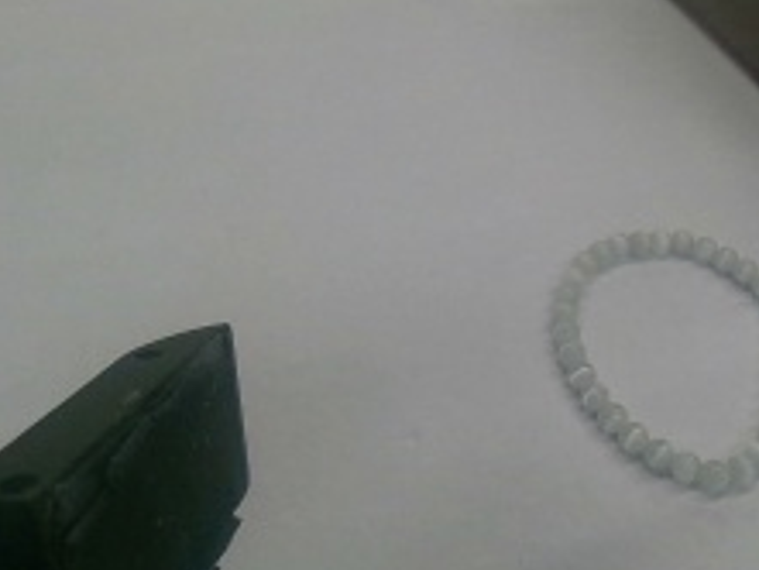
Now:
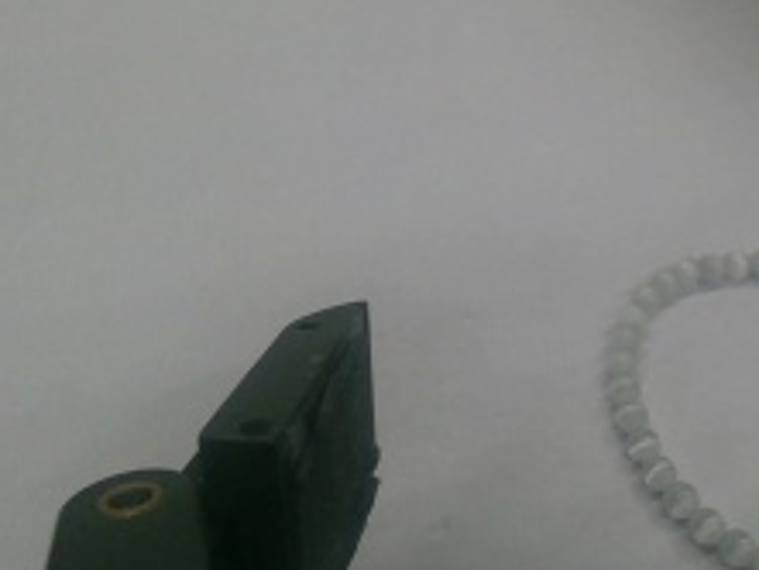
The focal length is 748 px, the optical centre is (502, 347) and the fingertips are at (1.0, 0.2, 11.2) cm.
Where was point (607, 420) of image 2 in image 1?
[550, 359]
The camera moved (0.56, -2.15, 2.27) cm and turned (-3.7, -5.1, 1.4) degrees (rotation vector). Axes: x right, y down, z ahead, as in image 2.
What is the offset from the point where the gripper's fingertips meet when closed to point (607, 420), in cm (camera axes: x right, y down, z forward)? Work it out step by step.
Match in image 1: (550, 359)
Lens distortion: small
Corrected for the turn = (550, 359) rotated by (3.7, 5.1, -1.4) degrees = (617, 309)
Disparity in y = 309 − 420 = -111 px
Pixels from centre = 309 − 347 = -38 px
Depth = (focal length × move down − pixels from centre × move ahead) ÷ disparity = (748 × (-2.15) − (-38) × 2.27) ÷ (-111) = (-1608.2 − (-86.26)) ÷ (-111) = -1521.94 ÷ (-111) = 13.7 cm
Right of the camera = (x − centre x) × depth ÷ focal length = (607 − 502) × 13.7 ÷ 748 = 1.9 cm
Down from the camera = (y − centre y) × depth ÷ focal length = (420 − 347) × 13.7 ÷ 748 = 1.3 cm
From the fingertips = (right, down, depth) − fingertips = (1.9, 1.3, 13.7) − (1.0, 0.2, 11.2) = (0.9, 1.1, 2.5) cm
Between the fingers? no
